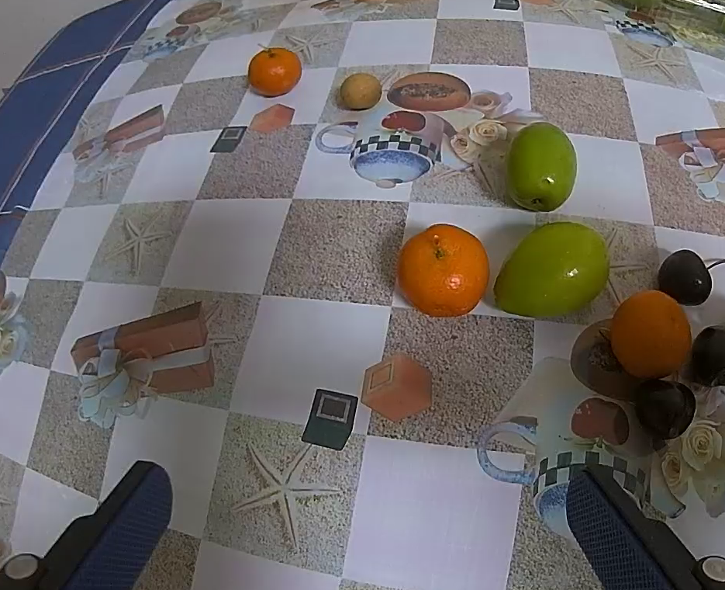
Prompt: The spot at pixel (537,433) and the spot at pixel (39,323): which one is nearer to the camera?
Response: the spot at pixel (537,433)

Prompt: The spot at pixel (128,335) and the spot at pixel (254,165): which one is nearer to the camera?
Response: the spot at pixel (128,335)

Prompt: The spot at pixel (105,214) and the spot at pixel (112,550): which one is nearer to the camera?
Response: the spot at pixel (112,550)

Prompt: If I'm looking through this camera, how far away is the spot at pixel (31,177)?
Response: 348 millimetres

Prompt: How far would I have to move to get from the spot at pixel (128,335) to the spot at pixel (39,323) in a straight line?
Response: 86 millimetres

